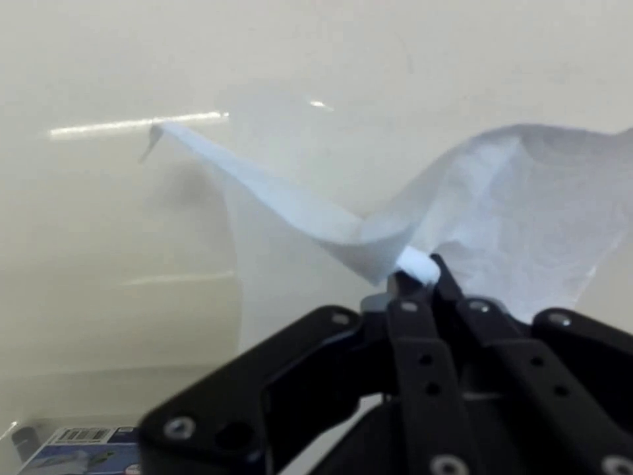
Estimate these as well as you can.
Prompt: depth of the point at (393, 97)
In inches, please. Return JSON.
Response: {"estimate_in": 8}

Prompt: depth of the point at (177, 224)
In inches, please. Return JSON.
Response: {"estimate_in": 10}

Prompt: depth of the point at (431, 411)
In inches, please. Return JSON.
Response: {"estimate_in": 3}

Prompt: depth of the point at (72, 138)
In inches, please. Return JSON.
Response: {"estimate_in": 9}

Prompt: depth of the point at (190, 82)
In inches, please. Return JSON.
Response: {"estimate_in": 9}

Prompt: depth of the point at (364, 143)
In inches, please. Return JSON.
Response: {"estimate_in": 9}

